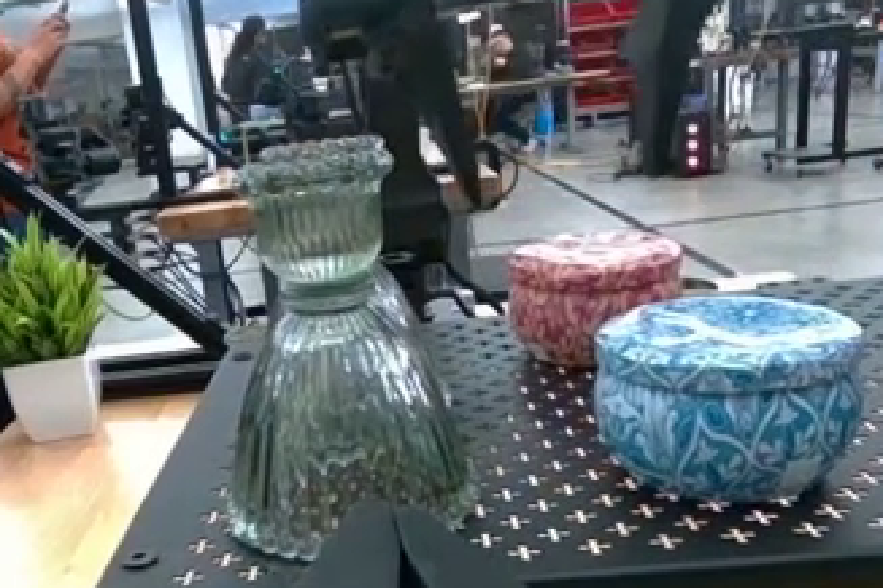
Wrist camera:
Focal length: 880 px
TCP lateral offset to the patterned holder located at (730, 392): right: 8.0 cm
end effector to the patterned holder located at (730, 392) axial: 8.5 cm
